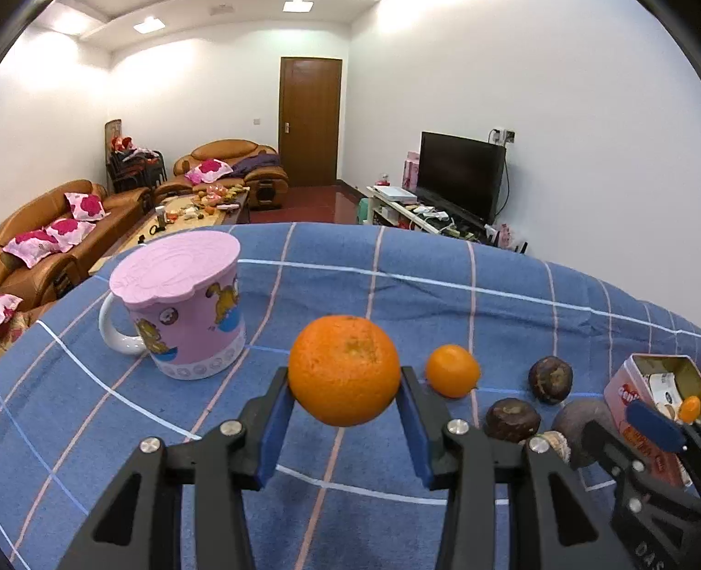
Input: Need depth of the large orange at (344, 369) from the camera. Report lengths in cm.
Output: approx. 9 cm
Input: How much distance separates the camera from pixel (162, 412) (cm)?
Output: approx. 15 cm
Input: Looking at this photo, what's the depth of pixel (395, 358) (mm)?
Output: approx. 106 mm
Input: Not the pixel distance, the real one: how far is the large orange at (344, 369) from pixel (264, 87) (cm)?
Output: approx. 430 cm
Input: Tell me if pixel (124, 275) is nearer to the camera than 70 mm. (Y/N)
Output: N
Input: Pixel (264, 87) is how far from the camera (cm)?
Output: approx. 310 cm
